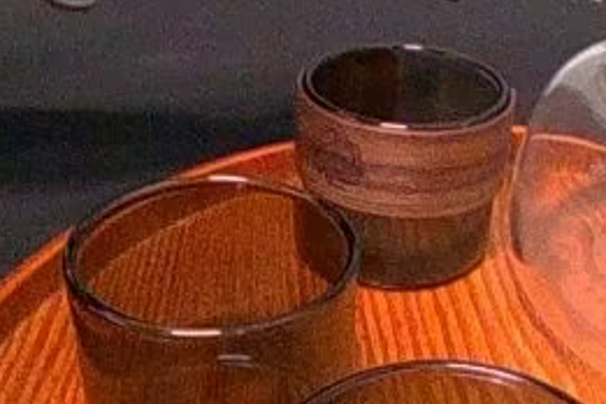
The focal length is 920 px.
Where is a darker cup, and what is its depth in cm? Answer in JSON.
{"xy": [207, 286], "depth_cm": 24.5}
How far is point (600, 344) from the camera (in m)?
0.252
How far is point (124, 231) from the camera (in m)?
0.222
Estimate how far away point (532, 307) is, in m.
0.277
